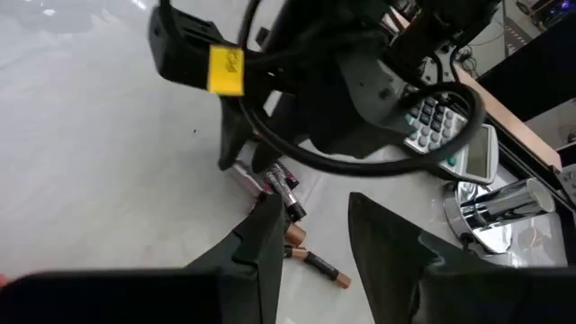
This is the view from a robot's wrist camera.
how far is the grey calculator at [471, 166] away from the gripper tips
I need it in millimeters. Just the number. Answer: 323
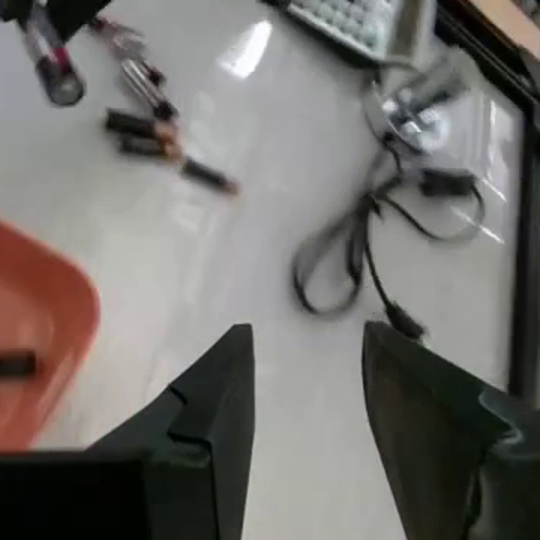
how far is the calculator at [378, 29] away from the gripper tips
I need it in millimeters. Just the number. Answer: 436
